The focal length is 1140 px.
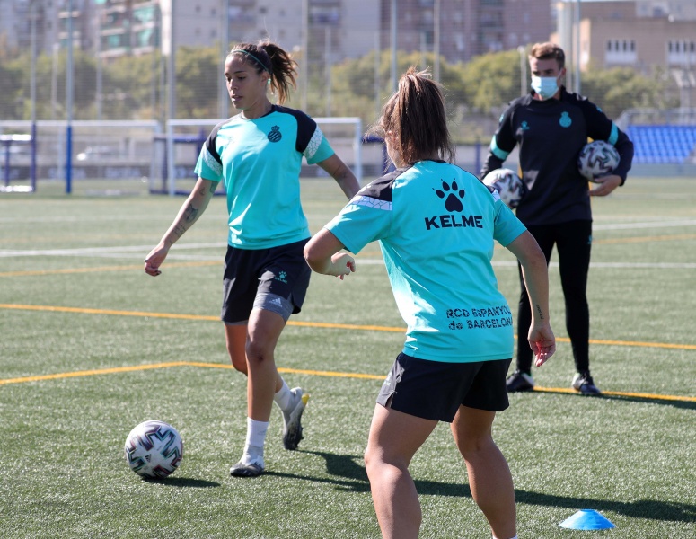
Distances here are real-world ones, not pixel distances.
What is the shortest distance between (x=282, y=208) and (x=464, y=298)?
219 cm

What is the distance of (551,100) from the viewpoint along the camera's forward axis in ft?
24.2

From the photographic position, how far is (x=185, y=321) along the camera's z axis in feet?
34.4

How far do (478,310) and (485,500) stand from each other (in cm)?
70

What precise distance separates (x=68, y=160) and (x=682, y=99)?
3124 cm

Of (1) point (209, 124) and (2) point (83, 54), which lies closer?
(1) point (209, 124)

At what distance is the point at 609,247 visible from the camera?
59.0 feet

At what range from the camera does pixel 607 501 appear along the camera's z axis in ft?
15.9

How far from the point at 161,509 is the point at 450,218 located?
194 cm

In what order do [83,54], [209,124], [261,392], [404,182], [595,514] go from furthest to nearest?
[83,54], [209,124], [261,392], [595,514], [404,182]

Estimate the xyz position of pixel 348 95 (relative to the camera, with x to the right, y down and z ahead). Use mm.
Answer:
(41, -7872, 51562)

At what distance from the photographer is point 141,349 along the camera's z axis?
29.1 feet

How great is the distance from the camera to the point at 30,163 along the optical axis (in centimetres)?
4312

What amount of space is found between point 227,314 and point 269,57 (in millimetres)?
1344

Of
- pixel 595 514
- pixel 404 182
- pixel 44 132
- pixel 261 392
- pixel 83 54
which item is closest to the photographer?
pixel 404 182

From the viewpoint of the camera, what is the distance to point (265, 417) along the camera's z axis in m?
5.54

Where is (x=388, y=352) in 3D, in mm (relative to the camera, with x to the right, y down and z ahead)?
(310, 638, 8742)

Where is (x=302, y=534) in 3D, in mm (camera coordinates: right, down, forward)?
(-177, 1027, 4406)

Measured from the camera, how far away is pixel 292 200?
5758 millimetres

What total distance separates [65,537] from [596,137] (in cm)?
460

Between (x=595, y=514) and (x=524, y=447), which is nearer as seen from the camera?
(x=595, y=514)

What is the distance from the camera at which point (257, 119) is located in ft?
19.1

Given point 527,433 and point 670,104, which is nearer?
point 527,433
